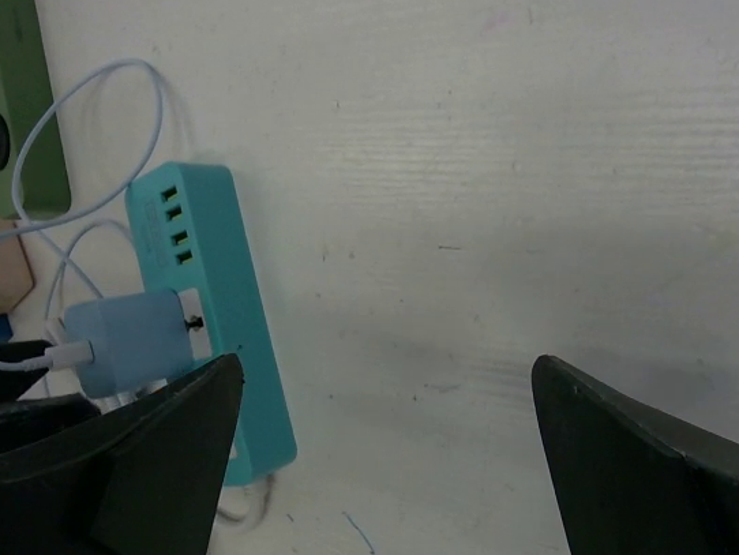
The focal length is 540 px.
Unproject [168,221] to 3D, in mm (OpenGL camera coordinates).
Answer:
(-96, 27, -262)

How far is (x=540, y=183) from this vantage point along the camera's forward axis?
0.626 ft

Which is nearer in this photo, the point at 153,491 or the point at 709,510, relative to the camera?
the point at 709,510

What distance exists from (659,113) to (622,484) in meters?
0.128

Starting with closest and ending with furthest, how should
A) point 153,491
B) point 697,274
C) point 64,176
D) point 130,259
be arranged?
point 153,491, point 697,274, point 130,259, point 64,176

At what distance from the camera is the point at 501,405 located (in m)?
0.206

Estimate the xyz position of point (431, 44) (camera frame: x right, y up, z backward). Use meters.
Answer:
(0.024, 0.090, -0.211)

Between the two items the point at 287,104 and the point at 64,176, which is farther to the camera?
the point at 64,176

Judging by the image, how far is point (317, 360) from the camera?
256 millimetres

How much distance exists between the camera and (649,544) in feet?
0.259

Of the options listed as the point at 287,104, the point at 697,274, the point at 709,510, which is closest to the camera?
the point at 709,510

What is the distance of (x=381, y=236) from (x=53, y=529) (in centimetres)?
17.6

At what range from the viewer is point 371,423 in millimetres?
242

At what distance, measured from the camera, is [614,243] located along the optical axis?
0.585 ft

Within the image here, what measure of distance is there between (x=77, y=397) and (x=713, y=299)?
0.704 feet

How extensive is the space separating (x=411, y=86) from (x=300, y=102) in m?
0.058

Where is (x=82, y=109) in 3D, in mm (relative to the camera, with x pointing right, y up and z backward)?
(-181, 106, -349)

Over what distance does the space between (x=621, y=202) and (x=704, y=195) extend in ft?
0.080

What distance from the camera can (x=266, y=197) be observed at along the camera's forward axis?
0.873 feet

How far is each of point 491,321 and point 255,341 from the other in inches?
4.71

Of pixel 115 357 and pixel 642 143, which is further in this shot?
pixel 115 357

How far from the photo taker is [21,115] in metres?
0.349

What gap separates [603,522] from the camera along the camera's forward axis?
0.096 metres
